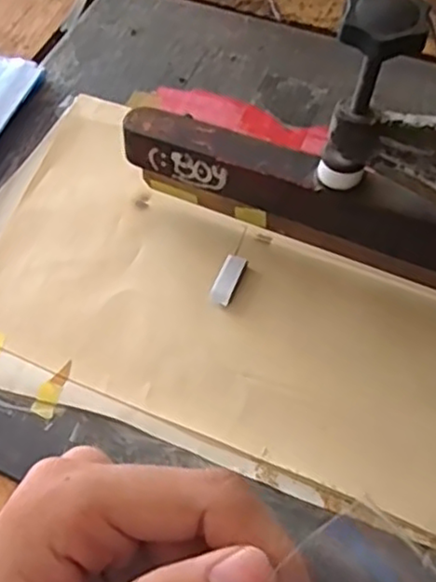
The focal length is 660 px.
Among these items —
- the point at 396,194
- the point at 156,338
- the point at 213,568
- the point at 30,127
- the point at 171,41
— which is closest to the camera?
the point at 213,568

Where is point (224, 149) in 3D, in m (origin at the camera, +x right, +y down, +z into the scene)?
(0.003, -0.078, 0.366)

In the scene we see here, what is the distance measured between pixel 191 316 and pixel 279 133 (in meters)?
0.162

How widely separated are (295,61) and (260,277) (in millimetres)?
206

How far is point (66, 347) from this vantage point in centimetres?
37.5

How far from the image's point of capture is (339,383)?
36.9 centimetres

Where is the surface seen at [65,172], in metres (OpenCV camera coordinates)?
(-0.105, -0.081, 0.447)

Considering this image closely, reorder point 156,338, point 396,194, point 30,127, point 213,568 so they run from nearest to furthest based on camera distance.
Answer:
point 213,568 → point 396,194 → point 156,338 → point 30,127

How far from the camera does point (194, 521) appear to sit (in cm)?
15.5

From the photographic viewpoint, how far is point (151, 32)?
53.2 cm

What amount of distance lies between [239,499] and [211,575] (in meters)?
0.018

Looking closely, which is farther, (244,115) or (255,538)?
(244,115)

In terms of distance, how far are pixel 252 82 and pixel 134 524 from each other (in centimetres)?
40.7

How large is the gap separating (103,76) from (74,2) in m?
0.106

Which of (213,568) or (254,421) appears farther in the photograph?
(254,421)

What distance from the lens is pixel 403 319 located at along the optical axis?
0.385 metres

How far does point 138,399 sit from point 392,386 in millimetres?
137

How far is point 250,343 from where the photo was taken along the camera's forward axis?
14.87 inches

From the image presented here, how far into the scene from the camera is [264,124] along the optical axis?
0.476 m

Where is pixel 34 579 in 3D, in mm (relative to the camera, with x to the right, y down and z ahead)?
(-42, 66, 152)

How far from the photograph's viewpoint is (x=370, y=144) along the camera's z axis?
316 millimetres

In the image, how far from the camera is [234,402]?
1.186 ft
